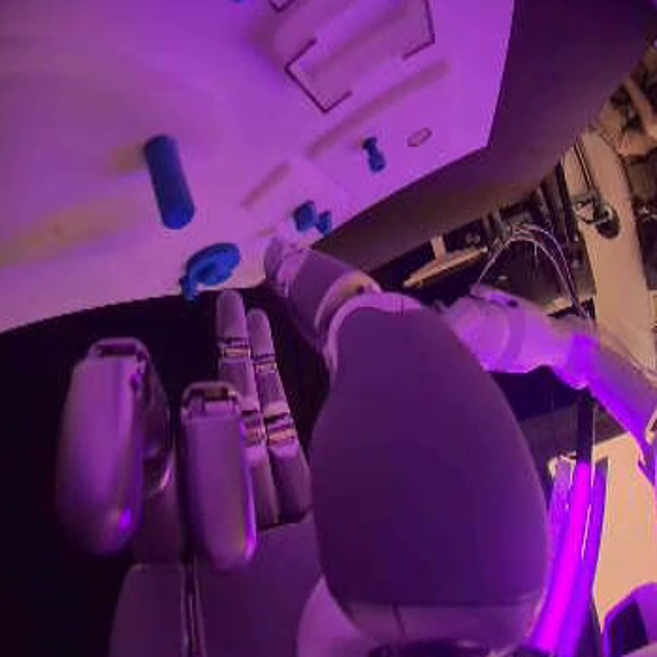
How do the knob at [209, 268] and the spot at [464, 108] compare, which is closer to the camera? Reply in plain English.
The spot at [464, 108] is closer to the camera.

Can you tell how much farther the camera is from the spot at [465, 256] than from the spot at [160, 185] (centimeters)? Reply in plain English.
135.1 centimetres more distance.

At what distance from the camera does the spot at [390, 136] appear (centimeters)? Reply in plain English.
Somewhere near 18.6 centimetres.

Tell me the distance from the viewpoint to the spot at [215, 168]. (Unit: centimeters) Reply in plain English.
It's roughly 15.0 centimetres from the lens.

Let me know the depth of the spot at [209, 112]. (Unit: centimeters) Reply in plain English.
That's 10.9 centimetres.

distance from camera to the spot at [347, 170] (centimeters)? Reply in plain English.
Approximately 21.4 centimetres.

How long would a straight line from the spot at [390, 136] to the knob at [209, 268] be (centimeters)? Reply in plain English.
It's about 20.1 centimetres.

